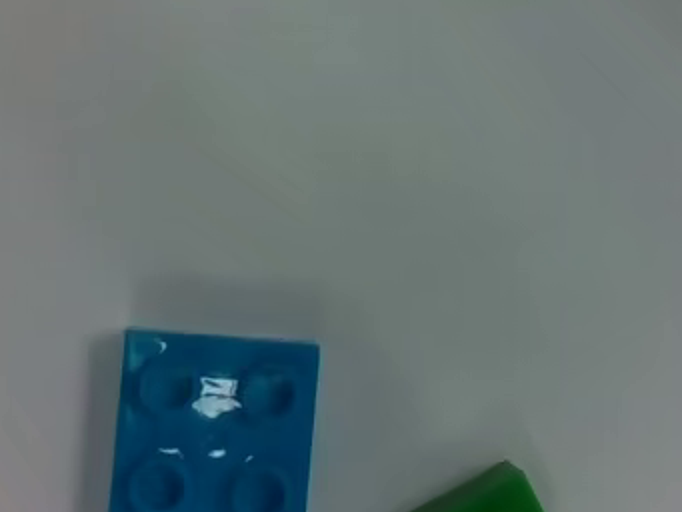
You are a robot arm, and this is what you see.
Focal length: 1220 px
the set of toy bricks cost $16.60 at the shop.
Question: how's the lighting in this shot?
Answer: pretty dim, with soft shadows

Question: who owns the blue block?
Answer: i can't tell who owns it from a photo.

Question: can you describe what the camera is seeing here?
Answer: a shiny blue block with round studs sits near the bottom left on a plain greyish surface. part of a green object pokes in at the bottom edge, further right. the rest of the surface is empty.

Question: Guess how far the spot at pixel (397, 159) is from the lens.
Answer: 0.202 metres.

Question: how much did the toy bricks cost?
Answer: the toy bricks cost $16.60.

